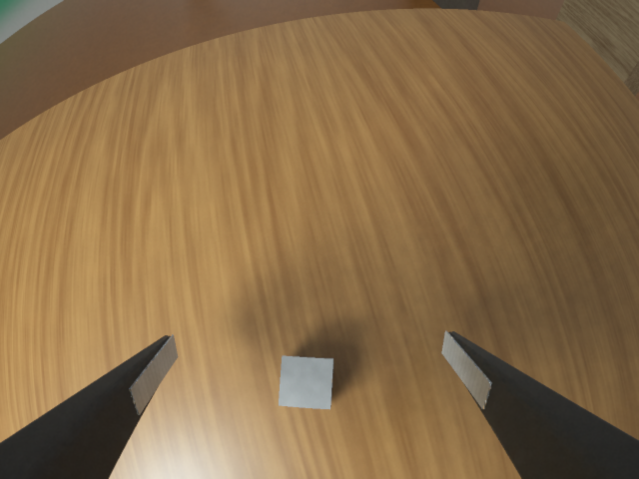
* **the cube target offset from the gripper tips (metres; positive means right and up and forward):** [-0.002, -0.013, -0.003]
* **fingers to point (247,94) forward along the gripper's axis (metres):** 0.119
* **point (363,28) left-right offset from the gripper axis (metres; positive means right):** 0.049
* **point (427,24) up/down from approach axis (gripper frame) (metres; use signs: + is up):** 0.219
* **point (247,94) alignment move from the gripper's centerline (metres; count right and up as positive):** [-0.044, 0.128]
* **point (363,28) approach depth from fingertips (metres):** 0.162
